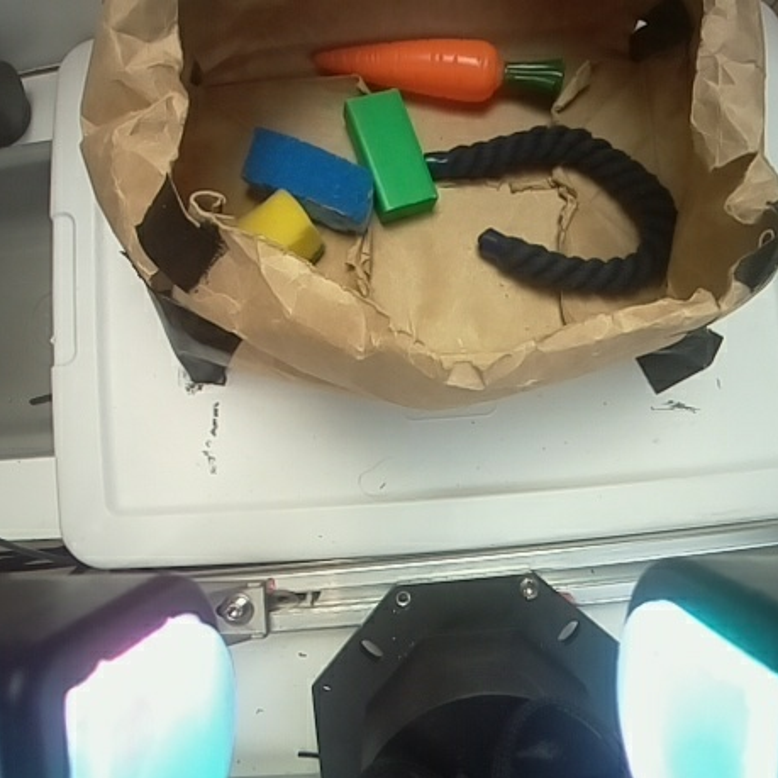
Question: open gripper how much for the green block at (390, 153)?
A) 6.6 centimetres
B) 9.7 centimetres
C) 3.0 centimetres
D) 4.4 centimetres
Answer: C

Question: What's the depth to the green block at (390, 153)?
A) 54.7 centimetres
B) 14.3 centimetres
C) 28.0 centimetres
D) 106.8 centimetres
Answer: C

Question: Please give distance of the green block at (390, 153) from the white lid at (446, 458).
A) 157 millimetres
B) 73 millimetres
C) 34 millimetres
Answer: A

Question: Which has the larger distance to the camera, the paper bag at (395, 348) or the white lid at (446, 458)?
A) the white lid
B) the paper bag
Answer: A

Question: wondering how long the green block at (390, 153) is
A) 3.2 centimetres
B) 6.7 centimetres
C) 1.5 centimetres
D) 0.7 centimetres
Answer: B

